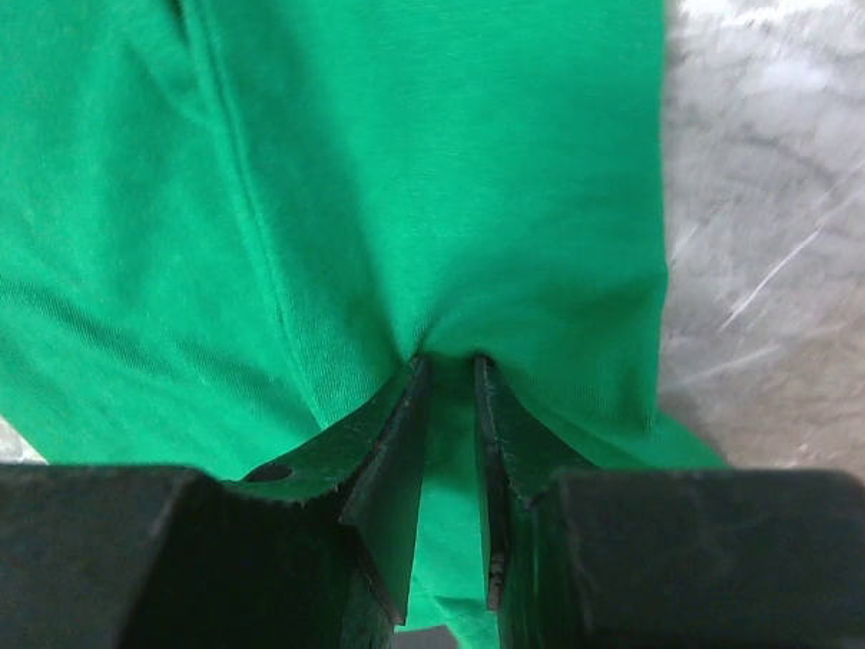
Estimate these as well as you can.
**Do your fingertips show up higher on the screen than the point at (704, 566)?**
Yes.

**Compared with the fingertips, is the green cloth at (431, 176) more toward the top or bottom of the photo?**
The green cloth at (431, 176) is nearer the top of the photo than the fingertips.

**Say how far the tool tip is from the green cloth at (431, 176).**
I'd put it at 51 mm.

